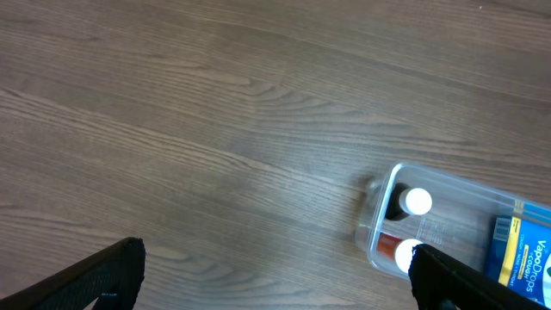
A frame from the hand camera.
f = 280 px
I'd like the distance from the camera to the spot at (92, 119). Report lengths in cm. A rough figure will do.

43 cm

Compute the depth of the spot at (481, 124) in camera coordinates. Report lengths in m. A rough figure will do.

0.45 m

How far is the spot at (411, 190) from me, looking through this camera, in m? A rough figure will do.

0.32 m

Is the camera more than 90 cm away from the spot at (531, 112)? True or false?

false

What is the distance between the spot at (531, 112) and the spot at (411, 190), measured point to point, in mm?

321 mm

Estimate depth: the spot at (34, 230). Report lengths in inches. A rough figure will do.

16 in

